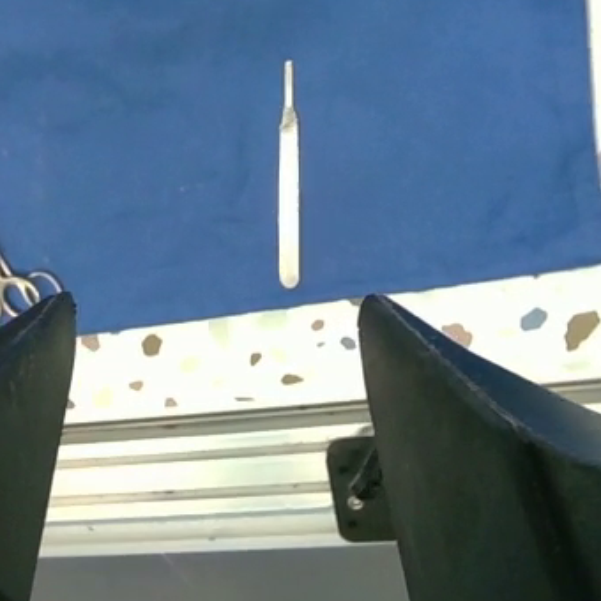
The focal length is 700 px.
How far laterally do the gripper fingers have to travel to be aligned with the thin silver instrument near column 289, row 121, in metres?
Right 0.036 m
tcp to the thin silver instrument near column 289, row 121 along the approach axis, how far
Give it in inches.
7.7 in
